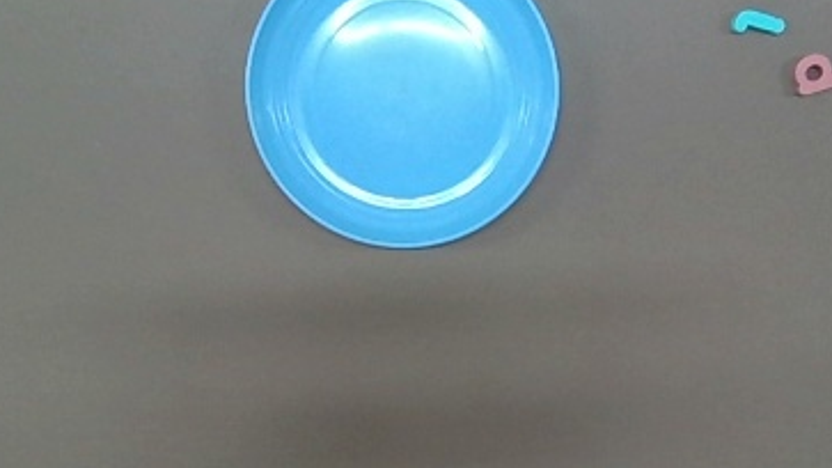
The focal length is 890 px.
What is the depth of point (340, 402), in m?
0.628
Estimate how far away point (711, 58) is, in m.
0.585
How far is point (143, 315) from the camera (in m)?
0.612
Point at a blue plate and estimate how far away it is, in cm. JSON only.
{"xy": [402, 67], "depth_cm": 57.6}
